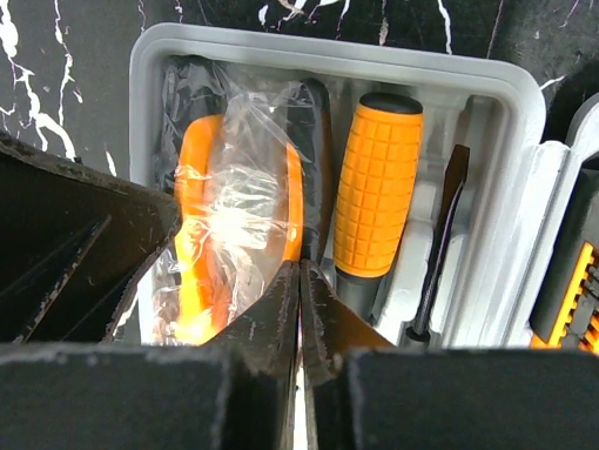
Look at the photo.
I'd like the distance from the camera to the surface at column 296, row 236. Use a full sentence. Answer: The camera is separated from the surface at column 296, row 236 by 14.6 centimeters.
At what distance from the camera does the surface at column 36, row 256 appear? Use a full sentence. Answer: In camera coordinates, the surface at column 36, row 256 has a depth of 9.7 centimeters.
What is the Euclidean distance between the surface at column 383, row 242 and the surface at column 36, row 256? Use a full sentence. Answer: The Euclidean distance from the surface at column 383, row 242 to the surface at column 36, row 256 measures 9.1 centimeters.
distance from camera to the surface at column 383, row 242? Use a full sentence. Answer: Measured from the camera, the surface at column 383, row 242 is 14.0 centimeters away.
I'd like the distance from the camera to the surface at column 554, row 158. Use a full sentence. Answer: The camera is separated from the surface at column 554, row 158 by 12.0 centimeters.
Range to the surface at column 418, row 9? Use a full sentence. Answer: From the viewpoint of this photo, the surface at column 418, row 9 is 13.5 centimeters away.
